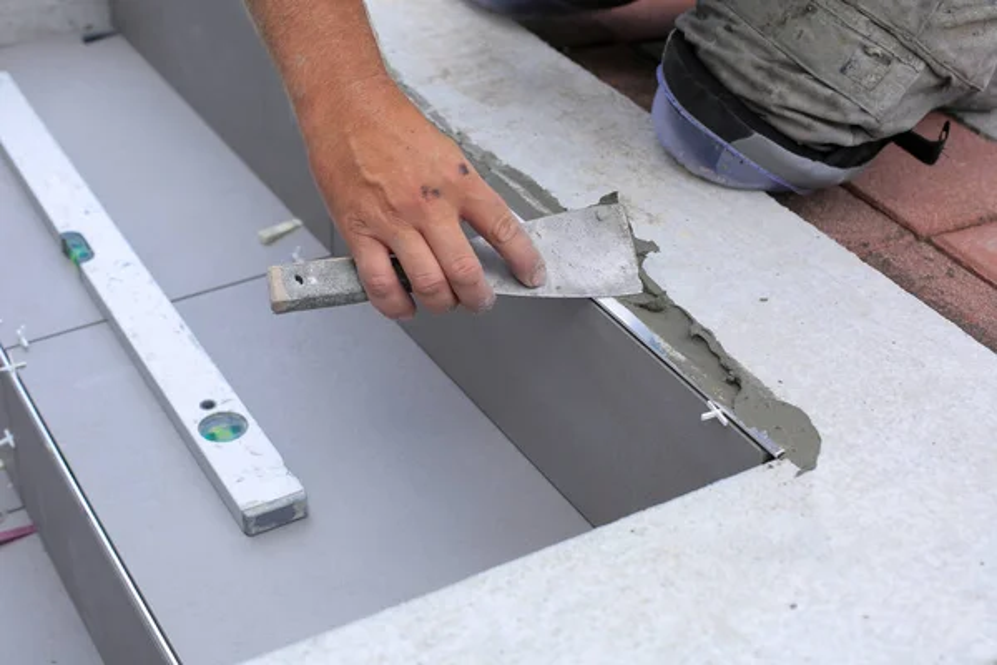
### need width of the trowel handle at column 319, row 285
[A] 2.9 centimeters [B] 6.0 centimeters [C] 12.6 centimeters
A

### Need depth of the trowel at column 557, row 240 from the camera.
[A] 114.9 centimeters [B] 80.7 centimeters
A

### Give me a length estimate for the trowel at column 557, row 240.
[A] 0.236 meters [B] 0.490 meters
A

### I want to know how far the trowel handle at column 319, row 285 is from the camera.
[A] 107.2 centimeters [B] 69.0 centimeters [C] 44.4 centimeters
A

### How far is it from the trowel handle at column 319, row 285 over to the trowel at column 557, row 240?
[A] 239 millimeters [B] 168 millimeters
B

